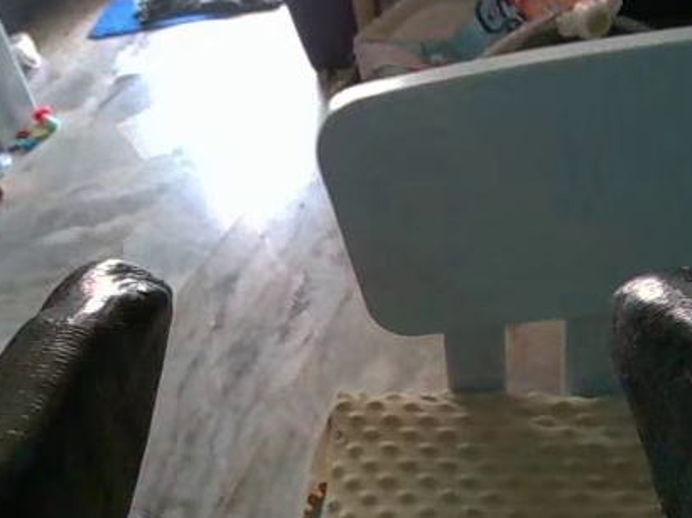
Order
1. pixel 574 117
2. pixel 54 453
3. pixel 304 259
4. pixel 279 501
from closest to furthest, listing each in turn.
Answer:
pixel 54 453 → pixel 574 117 → pixel 279 501 → pixel 304 259

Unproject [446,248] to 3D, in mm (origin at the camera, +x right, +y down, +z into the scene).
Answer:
(69, -7, 469)

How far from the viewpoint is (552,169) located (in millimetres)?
441

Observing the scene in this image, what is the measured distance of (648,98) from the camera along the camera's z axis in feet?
1.38

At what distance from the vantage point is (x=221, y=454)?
1.00 m

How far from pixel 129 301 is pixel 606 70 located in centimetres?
38.9

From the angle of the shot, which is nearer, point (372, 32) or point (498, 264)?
point (498, 264)

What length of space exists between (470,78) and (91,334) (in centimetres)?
37.1

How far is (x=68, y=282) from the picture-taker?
0.305 ft

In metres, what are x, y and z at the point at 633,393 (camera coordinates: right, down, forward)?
(0.040, 0.019, 0.096)

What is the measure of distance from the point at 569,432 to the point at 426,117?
0.24 metres

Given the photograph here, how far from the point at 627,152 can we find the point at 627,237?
62 millimetres

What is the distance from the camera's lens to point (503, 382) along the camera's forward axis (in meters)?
0.54

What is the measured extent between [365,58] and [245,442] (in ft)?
2.71

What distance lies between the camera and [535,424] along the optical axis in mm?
492

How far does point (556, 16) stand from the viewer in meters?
1.24

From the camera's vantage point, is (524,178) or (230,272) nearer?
(524,178)

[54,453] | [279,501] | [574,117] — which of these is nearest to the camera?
[54,453]

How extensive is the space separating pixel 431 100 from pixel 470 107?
2.4 cm

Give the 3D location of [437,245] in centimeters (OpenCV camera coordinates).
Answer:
(6.3, -0.9, 46.8)

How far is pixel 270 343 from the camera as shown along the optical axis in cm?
115.1

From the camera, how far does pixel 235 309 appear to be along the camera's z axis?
122.4 cm

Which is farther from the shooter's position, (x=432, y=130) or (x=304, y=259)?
(x=304, y=259)
